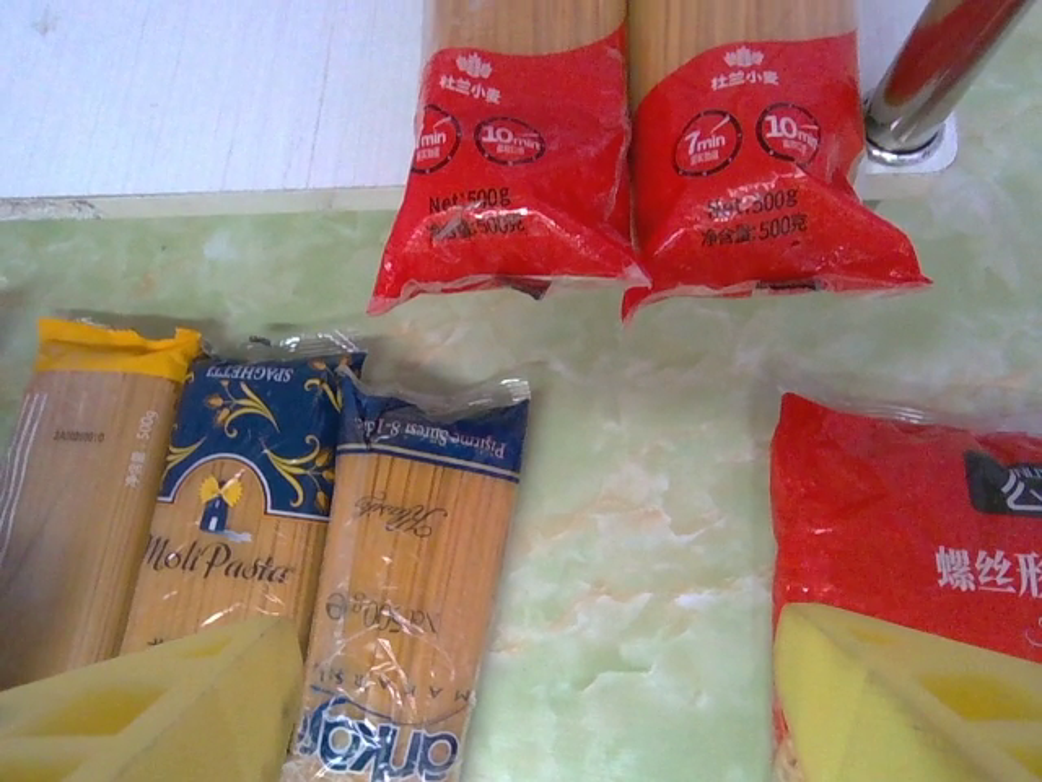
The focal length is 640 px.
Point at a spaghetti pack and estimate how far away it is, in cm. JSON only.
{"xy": [409, 588], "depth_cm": 23.1}
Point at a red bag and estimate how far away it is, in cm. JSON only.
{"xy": [912, 522], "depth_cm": 20.8}
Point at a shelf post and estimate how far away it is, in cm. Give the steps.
Location: (936, 74)
Opposite edges: (903, 46), (966, 89)
Size in pixels = √((966 - 903)² + (89 - 46)²) = 76 px
Physical size ≈ 2.2 cm
Depth = focal length · physical size / size in pixels = 640 · 2.2 / 76 = 18.5 cm
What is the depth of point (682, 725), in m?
0.236
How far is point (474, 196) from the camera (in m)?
0.179
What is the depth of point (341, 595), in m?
0.232
